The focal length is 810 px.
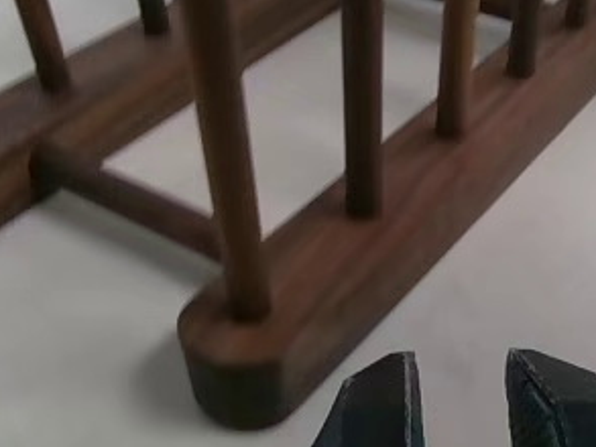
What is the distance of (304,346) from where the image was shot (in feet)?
0.493

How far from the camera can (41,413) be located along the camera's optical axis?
163 millimetres

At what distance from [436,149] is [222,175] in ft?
0.244

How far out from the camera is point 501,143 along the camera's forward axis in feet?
0.647

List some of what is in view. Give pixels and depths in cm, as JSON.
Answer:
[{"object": "wooden dish rack", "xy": [350, 226], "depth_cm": 17.2}]

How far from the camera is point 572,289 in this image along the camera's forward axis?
184 mm

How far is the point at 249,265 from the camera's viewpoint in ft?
0.474

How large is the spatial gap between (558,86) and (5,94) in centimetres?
14.6

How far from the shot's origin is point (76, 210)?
0.214 metres

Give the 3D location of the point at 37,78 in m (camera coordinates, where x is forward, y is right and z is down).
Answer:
(0.228, -0.069, -0.038)

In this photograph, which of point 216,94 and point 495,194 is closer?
point 216,94

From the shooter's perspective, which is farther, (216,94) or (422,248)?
(422,248)

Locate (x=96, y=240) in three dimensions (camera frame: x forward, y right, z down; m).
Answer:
(0.204, -0.049, 0.005)

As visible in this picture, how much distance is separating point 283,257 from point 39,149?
3.09 inches

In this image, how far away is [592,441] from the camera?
70mm

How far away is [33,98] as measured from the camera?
221 mm

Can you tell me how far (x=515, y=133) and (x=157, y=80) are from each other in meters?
0.101

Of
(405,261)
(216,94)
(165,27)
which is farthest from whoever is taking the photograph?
(165,27)
